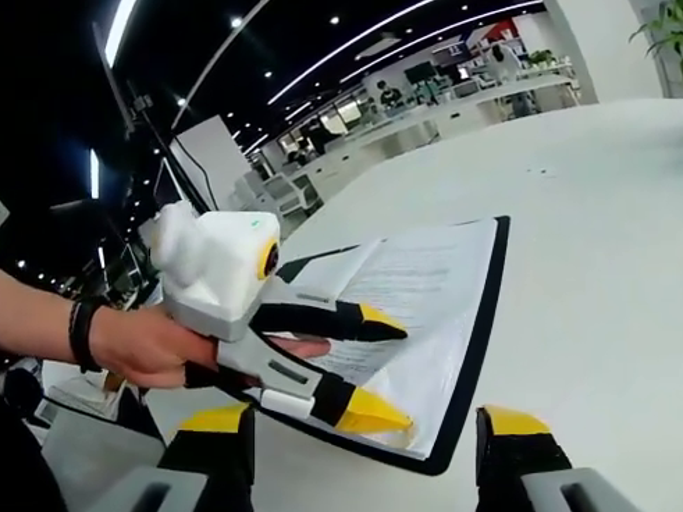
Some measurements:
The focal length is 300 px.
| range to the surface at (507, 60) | 303 centimeters |
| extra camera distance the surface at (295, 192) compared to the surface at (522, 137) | 276 centimeters |
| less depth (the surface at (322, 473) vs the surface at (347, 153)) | the surface at (322, 473) |
